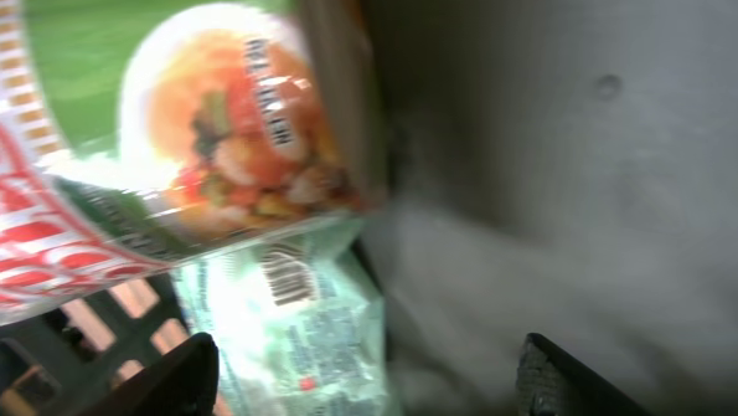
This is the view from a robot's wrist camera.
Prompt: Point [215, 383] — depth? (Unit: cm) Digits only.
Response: 9.3

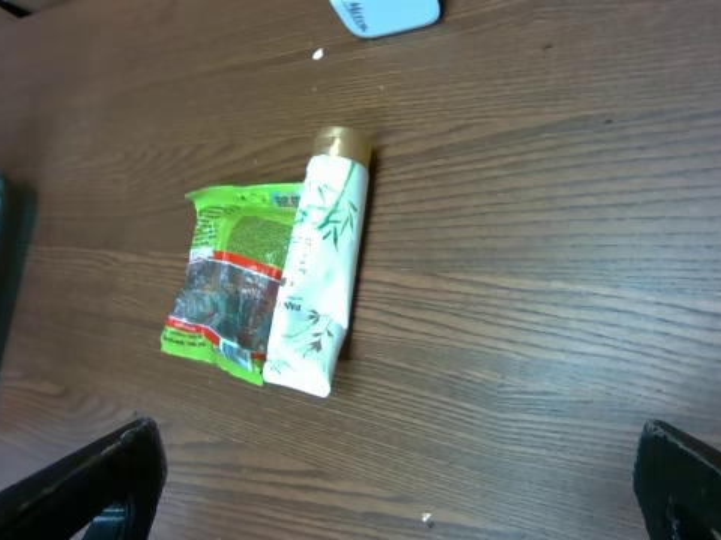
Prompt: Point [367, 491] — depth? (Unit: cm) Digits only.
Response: 36.2

